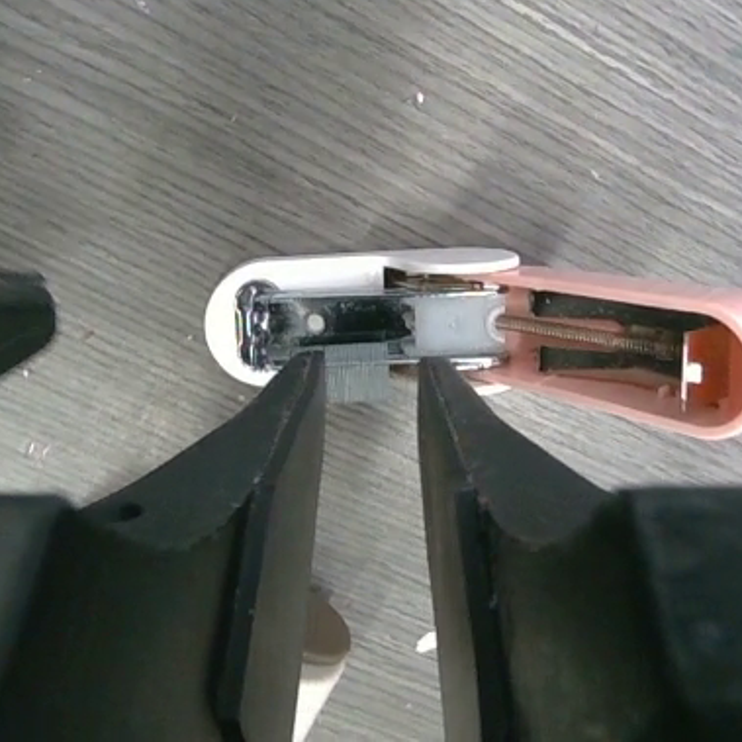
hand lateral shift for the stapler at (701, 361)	right: 5.2cm
